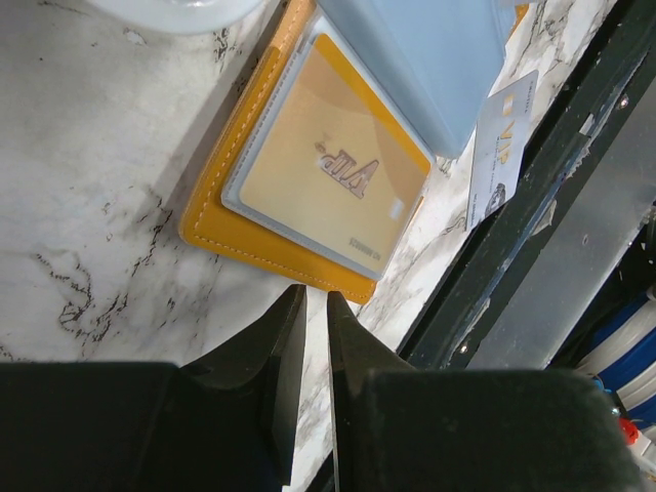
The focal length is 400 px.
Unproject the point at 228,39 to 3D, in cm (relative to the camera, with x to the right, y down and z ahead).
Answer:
(-2.8, -5.7, 10.7)

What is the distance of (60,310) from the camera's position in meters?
0.112

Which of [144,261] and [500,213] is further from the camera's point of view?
[500,213]

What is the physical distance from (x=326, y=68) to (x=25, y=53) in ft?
0.237

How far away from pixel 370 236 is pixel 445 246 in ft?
0.342

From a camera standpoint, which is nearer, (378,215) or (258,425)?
(258,425)

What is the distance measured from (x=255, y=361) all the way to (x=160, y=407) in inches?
1.80

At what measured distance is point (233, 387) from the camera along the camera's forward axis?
0.058m

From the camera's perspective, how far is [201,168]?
12.0 cm

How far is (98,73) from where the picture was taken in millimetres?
92

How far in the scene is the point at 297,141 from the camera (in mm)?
118

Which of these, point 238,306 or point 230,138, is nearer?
point 230,138

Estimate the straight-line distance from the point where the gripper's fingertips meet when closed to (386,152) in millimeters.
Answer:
62

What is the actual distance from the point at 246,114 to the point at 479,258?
0.771 feet

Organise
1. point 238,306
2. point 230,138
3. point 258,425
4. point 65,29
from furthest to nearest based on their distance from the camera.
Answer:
point 238,306, point 230,138, point 65,29, point 258,425

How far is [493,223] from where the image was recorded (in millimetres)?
288

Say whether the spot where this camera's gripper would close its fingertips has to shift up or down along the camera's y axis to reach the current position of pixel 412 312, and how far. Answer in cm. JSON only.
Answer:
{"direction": "down", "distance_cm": 2.1}

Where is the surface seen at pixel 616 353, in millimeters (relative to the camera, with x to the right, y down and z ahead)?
(630, 225, 875)

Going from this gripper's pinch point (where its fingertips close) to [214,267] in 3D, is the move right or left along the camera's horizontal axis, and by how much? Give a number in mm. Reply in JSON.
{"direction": "left", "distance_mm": 34}

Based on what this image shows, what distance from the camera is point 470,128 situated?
17.4cm

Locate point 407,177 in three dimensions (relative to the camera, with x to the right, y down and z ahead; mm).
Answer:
(31, -30, 165)

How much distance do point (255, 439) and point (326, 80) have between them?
9.8 centimetres

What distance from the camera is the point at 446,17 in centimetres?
13.7

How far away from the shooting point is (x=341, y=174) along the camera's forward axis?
0.136 meters

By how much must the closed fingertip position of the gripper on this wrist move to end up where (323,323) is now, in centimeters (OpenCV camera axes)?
(0.3, 1.7, 5.2)

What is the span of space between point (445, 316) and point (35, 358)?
25.9 cm

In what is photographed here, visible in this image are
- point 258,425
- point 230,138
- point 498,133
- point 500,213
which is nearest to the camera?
point 258,425
